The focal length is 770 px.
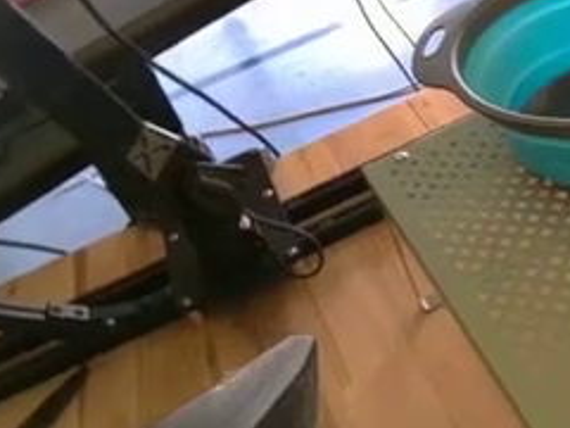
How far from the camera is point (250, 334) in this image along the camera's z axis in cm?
71.1

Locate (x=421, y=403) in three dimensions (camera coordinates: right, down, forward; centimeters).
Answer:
(10.5, 14.5, 57.7)

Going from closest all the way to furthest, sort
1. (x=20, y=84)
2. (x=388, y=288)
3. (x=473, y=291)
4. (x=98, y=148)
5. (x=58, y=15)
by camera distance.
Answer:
(x=473, y=291) < (x=20, y=84) < (x=98, y=148) < (x=388, y=288) < (x=58, y=15)

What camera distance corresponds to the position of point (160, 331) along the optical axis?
760 mm

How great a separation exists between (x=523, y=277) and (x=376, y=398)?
0.703ft

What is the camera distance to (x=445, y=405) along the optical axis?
1.860ft

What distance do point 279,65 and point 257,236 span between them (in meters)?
2.34

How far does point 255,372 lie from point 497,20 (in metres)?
0.48

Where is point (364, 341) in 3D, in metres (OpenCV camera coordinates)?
(0.069, 0.108, 0.649)

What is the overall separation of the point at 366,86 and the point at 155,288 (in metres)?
1.97

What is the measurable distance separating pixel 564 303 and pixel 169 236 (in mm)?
507

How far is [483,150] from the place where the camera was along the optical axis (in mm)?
524

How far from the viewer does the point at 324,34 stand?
3064 millimetres

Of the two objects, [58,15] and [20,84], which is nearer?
[20,84]

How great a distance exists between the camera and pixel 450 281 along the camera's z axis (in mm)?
448

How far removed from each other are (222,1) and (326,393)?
23.09 inches

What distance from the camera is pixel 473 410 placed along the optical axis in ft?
1.82

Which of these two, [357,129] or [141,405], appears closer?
[141,405]

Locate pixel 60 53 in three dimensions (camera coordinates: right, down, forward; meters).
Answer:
(-0.156, -0.114, 0.583)

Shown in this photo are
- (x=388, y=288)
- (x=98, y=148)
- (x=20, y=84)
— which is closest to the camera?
(x=20, y=84)

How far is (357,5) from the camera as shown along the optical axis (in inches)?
123.13

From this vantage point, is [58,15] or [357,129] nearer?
[357,129]

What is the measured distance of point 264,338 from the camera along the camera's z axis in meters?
0.70
